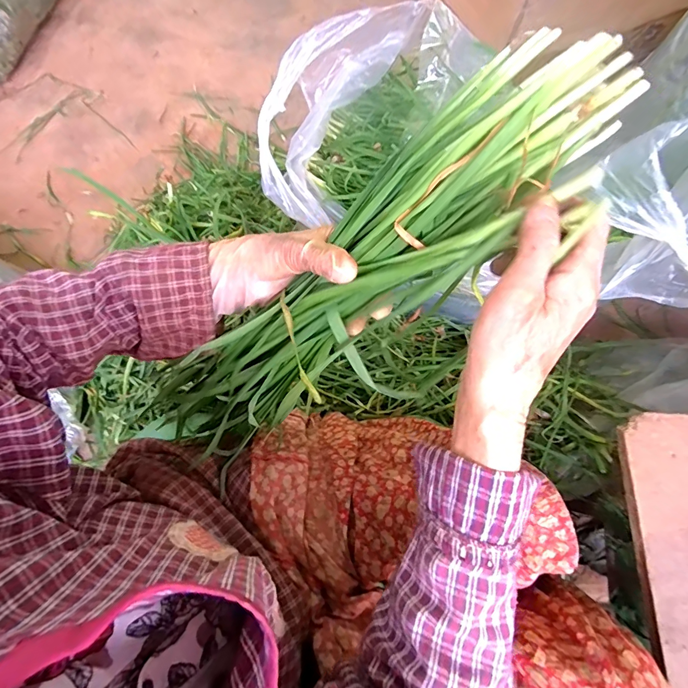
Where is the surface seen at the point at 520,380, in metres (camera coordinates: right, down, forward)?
(0.093, 0.019, 0.204)

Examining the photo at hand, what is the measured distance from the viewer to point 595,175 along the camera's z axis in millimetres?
467

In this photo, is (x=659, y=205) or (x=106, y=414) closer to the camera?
(x=659, y=205)

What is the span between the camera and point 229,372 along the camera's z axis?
0.348 meters

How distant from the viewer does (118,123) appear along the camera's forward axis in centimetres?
102.6

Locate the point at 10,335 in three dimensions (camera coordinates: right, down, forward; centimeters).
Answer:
(-24.1, -0.6, 28.1)

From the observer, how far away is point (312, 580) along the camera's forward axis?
364mm

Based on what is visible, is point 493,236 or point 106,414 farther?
point 106,414

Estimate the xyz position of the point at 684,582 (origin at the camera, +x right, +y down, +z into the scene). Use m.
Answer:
(0.318, 0.223, 0.363)

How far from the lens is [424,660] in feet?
0.719

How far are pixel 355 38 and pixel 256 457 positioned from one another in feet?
1.933

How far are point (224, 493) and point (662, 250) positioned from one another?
0.596m

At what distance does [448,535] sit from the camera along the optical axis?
0.222 meters

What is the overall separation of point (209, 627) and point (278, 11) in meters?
1.652

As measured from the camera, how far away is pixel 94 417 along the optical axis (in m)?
0.745

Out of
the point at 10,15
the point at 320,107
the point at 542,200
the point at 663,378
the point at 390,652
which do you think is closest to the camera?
the point at 542,200

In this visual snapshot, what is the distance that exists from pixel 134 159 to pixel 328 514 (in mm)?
1058

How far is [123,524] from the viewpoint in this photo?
0.910 feet

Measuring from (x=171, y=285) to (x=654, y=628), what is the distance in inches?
20.54

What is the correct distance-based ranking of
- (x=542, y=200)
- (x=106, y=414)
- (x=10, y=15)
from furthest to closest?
(x=10, y=15)
(x=106, y=414)
(x=542, y=200)

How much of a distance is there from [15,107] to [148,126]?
14.81 inches

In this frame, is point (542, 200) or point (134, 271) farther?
point (134, 271)

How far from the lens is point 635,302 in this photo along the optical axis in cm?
86.6
